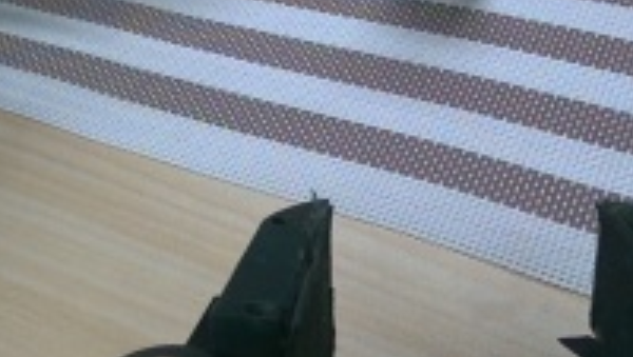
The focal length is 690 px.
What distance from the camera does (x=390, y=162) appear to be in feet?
0.553

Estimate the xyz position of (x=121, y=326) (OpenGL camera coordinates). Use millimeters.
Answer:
(-44, -34, -164)

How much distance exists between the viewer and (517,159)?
159 mm

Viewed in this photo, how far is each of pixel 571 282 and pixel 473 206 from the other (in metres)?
0.029

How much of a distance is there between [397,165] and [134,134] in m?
0.075

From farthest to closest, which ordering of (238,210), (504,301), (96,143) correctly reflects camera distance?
(96,143)
(238,210)
(504,301)

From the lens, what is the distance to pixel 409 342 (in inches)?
5.62

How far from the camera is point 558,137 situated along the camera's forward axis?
0.525 feet

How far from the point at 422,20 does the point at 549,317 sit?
0.304 feet

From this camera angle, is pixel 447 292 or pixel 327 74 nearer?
pixel 447 292

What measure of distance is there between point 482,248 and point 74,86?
0.131 meters

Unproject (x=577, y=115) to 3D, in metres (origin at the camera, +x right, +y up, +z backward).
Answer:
(0.064, 0.016, -0.162)

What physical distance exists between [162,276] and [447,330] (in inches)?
2.73

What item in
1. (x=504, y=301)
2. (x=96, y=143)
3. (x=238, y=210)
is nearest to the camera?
(x=504, y=301)

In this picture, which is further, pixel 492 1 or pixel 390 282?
pixel 492 1

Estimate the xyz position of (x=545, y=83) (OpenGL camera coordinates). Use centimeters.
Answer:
(5.8, 2.4, -16.9)

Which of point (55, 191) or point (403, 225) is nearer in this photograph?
point (403, 225)

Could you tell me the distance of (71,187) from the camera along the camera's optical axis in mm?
191

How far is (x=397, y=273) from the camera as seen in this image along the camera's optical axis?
0.499ft

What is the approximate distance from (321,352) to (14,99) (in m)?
0.162

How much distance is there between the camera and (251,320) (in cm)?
7.1

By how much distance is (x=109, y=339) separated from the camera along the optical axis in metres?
0.163

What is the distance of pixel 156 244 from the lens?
17.4 centimetres
